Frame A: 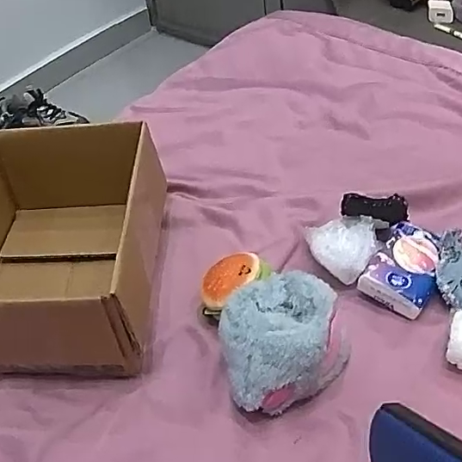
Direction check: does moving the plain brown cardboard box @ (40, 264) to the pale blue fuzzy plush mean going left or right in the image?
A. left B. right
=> B
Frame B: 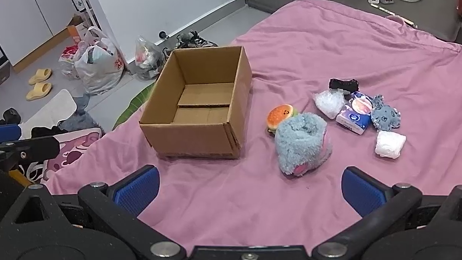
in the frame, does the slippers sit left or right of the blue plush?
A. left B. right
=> A
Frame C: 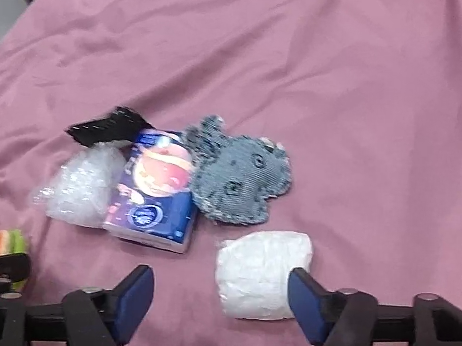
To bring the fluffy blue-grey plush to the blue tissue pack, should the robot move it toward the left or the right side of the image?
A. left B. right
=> A
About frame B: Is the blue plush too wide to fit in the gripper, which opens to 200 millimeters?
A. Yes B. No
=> B
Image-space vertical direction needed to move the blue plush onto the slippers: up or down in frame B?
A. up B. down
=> A
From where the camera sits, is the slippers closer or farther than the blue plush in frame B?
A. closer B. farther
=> B
